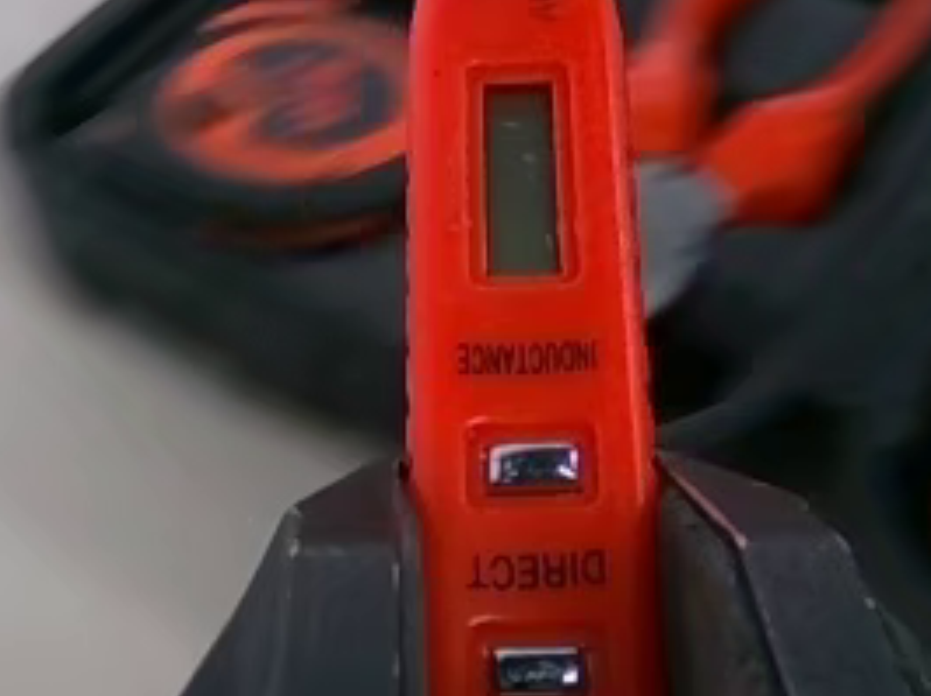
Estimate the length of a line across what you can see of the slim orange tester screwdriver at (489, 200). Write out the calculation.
True size ≈ 1.6 cm
Opposite edges: (408, 205), (631, 192)
Apparent size = √((631 − 408)² + (205 − 192)²) = 223 px
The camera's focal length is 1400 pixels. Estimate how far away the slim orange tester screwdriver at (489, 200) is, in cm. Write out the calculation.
Distance from the camera = focal length × true size ÷ apparent size = 1400 × 1.6 ÷ 223 = 10.0 cm
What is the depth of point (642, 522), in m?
0.090
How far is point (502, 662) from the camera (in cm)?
8.8
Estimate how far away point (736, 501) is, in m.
0.088
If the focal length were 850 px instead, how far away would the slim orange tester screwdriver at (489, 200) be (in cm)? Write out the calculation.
Distance from the camera = focal length × true size ÷ apparent size = 850 × 1.6 ÷ 223 = 6.1 cm
